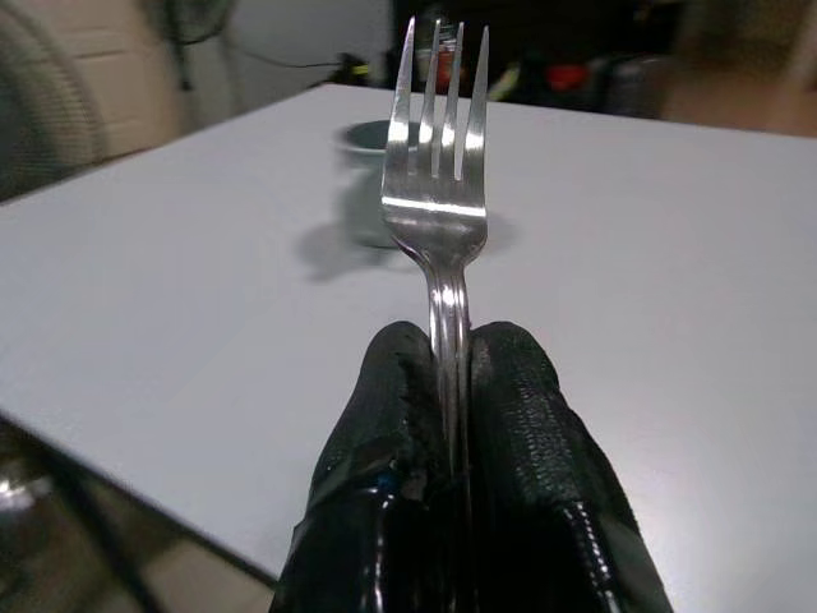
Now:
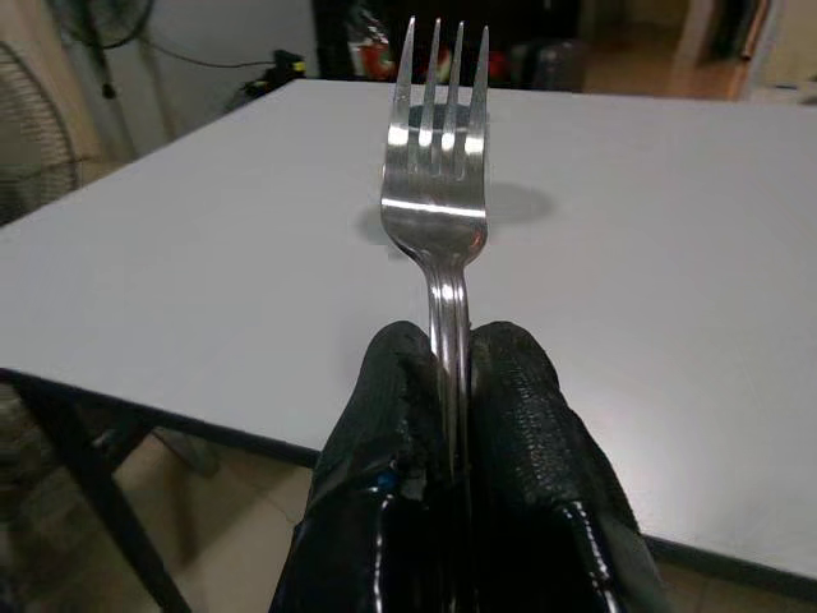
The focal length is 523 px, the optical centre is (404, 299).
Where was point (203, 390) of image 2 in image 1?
[70, 409]
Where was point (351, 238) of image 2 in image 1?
[299, 257]
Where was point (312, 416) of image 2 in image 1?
[156, 457]
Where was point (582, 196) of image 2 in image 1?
[568, 233]
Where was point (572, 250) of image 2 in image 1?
[527, 297]
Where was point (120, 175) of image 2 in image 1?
[121, 170]
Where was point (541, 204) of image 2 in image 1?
[517, 239]
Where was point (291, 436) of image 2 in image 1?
[125, 476]
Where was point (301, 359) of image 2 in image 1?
[181, 388]
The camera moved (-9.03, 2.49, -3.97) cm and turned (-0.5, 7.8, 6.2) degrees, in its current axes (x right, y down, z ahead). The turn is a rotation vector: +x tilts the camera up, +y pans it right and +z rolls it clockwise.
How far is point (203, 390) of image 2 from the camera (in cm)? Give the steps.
Same point in image 1: (70, 409)
Lens distortion: small
Corrected for the turn = (70, 409) rotated by (0.5, -7.8, -6.2) degrees = (-24, 459)
Shift in x = -24 - 203 = -227 px
Pixels from centre = -24 - 404 = -428 px
Depth = (focal length × move right - pixels from centre × move ahead) / shift = (523 × (-9.03) - (-428) × (-3.97)) / (-227) = (-4722.69 - 1699.16) / (-227) = -6421.85 / (-227) = 28.3 cm
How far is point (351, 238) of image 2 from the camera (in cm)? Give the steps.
Same point in image 1: (299, 257)
Lens distortion: small
Corrected for the turn = (299, 257) rotated by (0.5, -7.8, -6.2) degrees = (218, 267)
Shift in x = 218 - 351 = -133 px
Pixels from centre = 218 - 404 = -186 px
Depth = (focal length × move right - pixels from centre × move ahead) / shift = (523 × (-9.03) - (-186) × (-3.97)) / (-133) = (-4722.69 - 738.42) / (-133) = -5461.11 / (-133) = 41.1 cm
